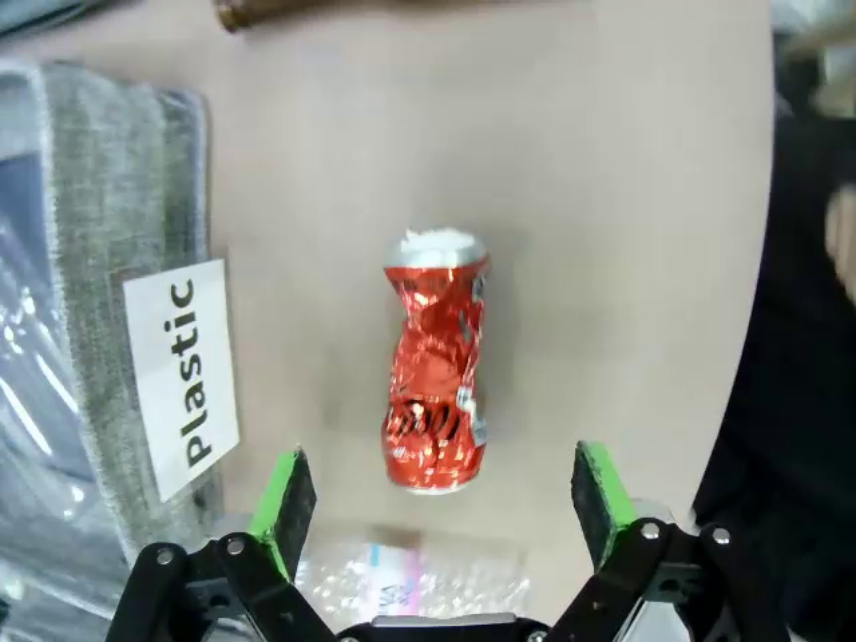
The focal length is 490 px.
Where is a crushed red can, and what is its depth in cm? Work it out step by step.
Pixel: (434, 360)
Edge pixels: (433, 494), (435, 230)
Size in the image = sqrt((435 - 433)**2 + (494 - 230)**2) = 264 px
Real size ~ 12.7 cm
Depth = focal length * real size / size in the image = 490 * 12.7 / 264 = 23.6 cm
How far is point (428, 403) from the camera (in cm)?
23.0
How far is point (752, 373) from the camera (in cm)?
28.9
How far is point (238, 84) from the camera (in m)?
0.220
